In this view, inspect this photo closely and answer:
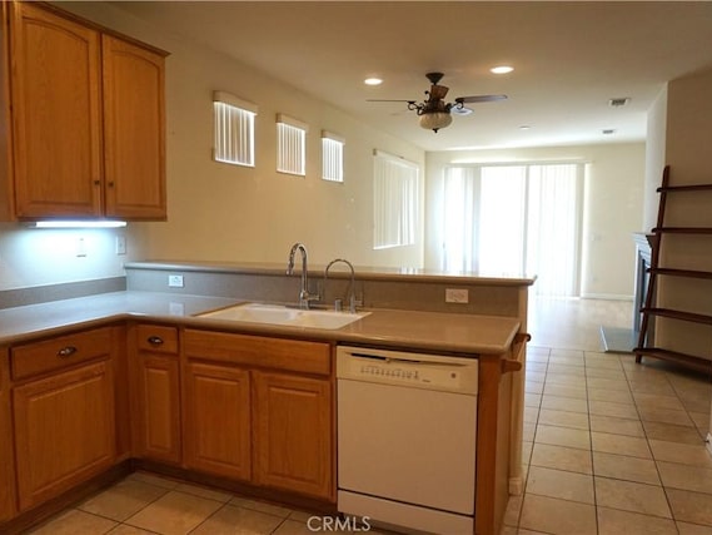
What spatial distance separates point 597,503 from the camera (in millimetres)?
2582

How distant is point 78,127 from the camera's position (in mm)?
2633

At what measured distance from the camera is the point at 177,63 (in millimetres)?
3686

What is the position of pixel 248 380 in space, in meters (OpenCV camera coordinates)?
(-0.51, 0.53, 2.46)

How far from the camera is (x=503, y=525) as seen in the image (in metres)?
2.38

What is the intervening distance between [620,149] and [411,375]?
8.36 meters

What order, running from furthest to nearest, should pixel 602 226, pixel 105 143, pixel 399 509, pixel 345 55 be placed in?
pixel 602 226
pixel 345 55
pixel 105 143
pixel 399 509

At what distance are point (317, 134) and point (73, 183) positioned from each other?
330cm

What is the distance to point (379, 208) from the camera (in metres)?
7.61

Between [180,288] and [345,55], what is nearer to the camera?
[180,288]

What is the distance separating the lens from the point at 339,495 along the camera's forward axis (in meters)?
2.35

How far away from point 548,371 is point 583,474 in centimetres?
196

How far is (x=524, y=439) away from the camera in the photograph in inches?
131

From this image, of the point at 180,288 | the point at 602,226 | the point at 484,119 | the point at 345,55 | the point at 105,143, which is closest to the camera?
the point at 105,143

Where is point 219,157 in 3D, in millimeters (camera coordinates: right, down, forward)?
(-1079, -870, 4143)

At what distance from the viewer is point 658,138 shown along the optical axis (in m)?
5.39

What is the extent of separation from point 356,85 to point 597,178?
5.83 meters

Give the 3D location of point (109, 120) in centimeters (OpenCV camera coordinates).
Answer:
(-131, -78, 278)

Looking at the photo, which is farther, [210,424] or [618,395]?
[618,395]

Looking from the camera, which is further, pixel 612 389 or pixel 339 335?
pixel 612 389

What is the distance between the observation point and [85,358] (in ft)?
8.20

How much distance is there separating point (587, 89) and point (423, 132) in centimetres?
290

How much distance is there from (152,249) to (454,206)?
7.39 metres
